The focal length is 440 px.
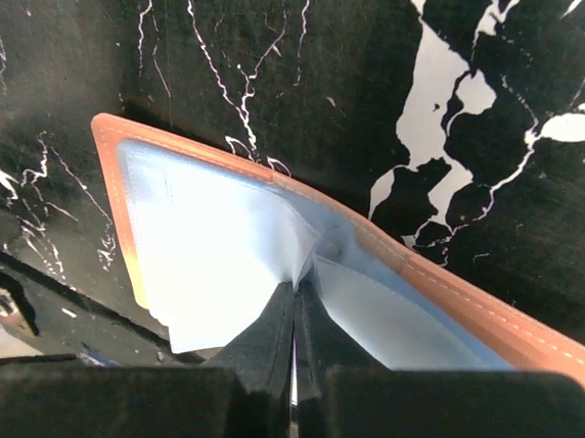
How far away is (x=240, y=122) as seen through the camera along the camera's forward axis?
4.64 inches

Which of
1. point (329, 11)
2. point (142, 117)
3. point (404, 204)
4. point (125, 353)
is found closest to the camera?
point (329, 11)

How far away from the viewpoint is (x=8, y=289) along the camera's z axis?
29.6 centimetres

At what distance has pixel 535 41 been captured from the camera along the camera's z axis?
3.02 inches

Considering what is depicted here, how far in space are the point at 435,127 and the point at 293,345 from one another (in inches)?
2.20

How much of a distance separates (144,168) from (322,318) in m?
0.077

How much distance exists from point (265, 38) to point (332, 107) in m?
0.021

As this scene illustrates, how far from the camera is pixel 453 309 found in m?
0.121

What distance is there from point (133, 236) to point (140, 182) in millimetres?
33

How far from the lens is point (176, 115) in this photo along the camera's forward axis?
0.127 metres

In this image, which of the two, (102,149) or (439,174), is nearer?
(439,174)

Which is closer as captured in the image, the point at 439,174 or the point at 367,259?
the point at 439,174

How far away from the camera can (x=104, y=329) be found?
280 millimetres

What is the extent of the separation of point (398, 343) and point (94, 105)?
0.117 m

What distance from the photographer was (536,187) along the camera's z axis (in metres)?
0.093

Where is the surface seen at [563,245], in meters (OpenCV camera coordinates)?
(0.062, 0.006, 0.099)

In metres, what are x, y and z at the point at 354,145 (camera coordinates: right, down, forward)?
(0.015, -0.018, 0.107)

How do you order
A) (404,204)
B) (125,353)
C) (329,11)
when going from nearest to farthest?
(329,11) → (404,204) → (125,353)

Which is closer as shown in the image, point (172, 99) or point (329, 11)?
point (329, 11)

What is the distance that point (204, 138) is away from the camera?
12.7 cm

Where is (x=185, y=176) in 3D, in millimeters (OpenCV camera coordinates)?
(-32, -13, 135)

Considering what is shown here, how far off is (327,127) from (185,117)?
0.043 m

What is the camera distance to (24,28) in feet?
0.429
